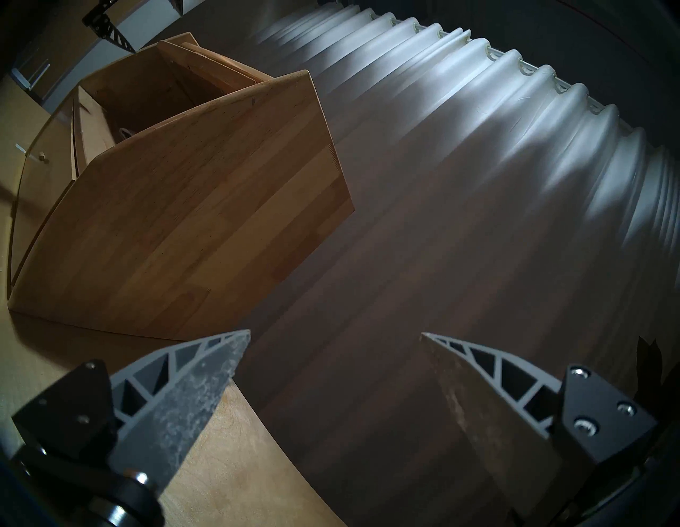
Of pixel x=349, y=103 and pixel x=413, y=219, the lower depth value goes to pixel x=413, y=219.
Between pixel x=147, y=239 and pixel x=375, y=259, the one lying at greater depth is pixel x=375, y=259.
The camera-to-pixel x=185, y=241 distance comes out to twelve inches.
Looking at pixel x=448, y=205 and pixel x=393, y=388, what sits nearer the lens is pixel x=393, y=388.
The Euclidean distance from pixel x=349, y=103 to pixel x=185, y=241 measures fifty-six inches.
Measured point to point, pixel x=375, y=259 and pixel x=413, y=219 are nine inches apart.
